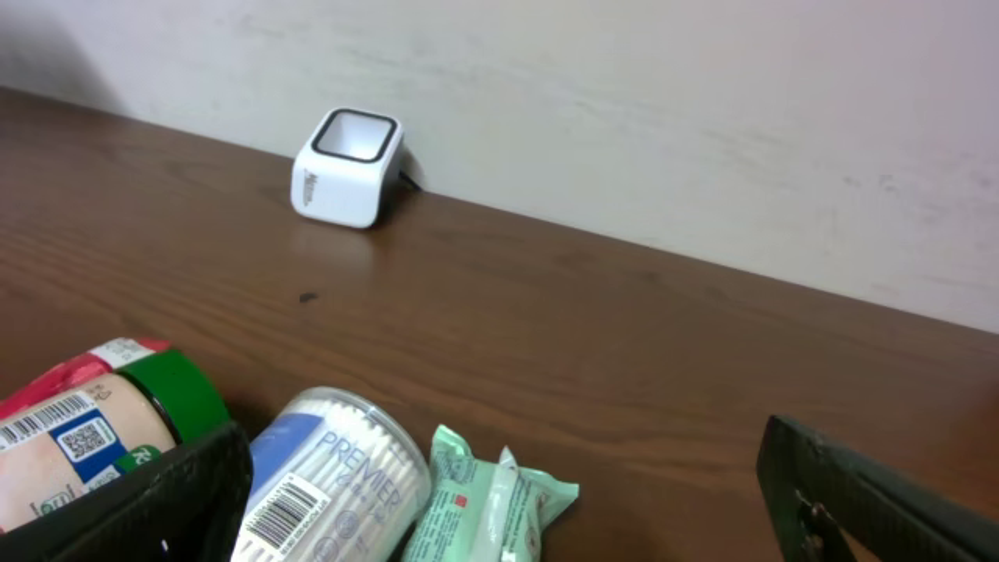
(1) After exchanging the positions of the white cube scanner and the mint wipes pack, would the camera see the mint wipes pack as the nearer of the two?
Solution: no
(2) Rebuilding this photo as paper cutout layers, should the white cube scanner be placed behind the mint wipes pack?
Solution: yes
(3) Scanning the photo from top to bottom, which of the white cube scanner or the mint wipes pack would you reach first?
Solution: the white cube scanner
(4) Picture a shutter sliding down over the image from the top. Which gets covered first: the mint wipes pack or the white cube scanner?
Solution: the white cube scanner
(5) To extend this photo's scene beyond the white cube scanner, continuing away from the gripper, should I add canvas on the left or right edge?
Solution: left
